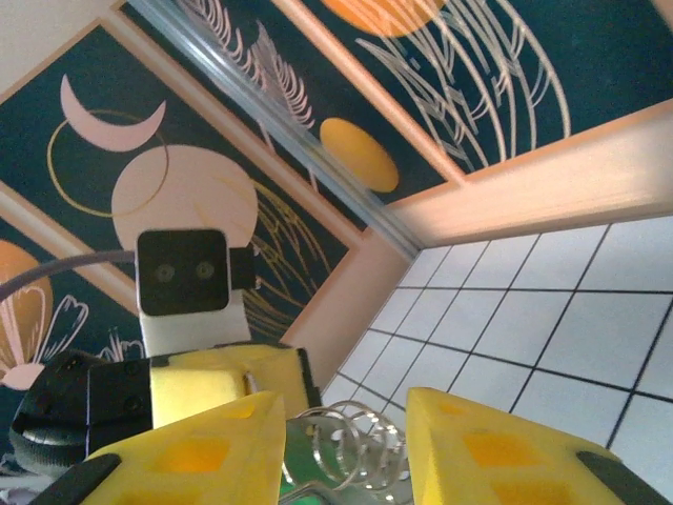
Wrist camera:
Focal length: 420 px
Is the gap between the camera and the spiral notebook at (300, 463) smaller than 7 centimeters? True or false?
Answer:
False.
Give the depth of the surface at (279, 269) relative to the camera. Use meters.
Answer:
0.808 meters.
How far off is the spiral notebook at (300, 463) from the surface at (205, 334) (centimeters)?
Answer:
9.5 centimeters.
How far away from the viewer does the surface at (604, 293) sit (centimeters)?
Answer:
41.9 centimeters.
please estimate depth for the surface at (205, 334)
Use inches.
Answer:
7.8 inches.
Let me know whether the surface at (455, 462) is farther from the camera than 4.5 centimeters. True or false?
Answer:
True.
